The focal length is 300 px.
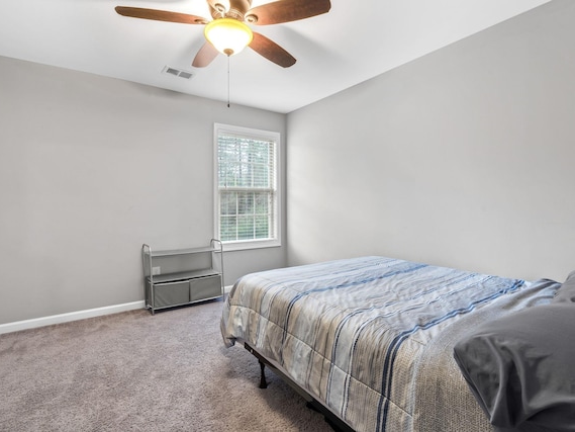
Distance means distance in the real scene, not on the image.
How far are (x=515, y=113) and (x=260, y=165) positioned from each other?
118 inches

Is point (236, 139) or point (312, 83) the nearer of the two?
point (312, 83)

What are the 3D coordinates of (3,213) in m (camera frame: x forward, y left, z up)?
(2.82, 2.64, 0.02)

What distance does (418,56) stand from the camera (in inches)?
111

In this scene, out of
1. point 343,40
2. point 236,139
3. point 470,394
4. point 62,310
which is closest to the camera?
point 470,394

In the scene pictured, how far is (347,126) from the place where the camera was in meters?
3.62

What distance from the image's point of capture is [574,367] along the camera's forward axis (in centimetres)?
76

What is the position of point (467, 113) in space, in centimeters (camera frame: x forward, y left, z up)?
(255, -150, 85)

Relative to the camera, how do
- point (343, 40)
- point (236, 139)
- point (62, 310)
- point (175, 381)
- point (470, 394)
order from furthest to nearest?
1. point (236, 139)
2. point (62, 310)
3. point (343, 40)
4. point (175, 381)
5. point (470, 394)

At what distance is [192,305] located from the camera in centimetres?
359

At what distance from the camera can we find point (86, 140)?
316cm

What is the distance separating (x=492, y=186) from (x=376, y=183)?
44.1 inches

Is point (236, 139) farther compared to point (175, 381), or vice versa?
point (236, 139)

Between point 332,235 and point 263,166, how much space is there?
1464mm

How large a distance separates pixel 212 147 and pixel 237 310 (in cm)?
246

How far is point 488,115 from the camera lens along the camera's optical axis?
2412 mm

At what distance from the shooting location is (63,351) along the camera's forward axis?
8.11 ft

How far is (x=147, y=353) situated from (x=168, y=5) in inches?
103

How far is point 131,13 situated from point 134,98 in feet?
5.92

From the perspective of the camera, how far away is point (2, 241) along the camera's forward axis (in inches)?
111

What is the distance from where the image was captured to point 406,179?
9.94 feet

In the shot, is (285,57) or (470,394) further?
(285,57)

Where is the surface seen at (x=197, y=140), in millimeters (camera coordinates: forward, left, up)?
(3821, 1129, 951)
